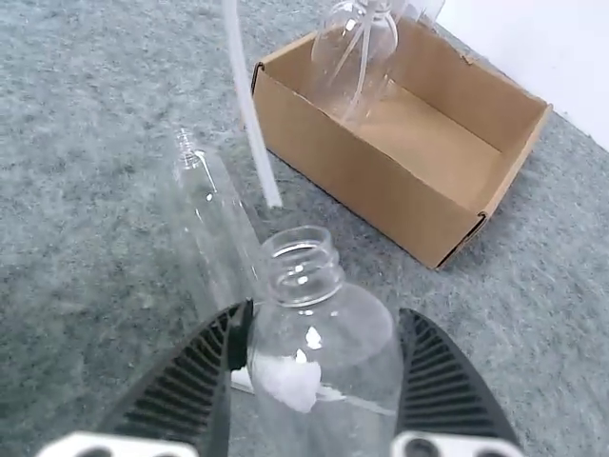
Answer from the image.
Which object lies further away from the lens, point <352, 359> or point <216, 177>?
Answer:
point <216, 177>
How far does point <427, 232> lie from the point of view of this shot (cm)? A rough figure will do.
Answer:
23
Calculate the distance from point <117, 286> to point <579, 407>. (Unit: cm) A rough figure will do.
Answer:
24
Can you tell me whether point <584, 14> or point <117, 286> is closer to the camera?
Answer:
point <117, 286>
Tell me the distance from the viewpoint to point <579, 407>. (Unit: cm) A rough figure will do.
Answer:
23
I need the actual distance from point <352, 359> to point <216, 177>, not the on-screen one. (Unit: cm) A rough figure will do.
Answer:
16
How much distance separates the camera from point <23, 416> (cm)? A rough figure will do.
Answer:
16
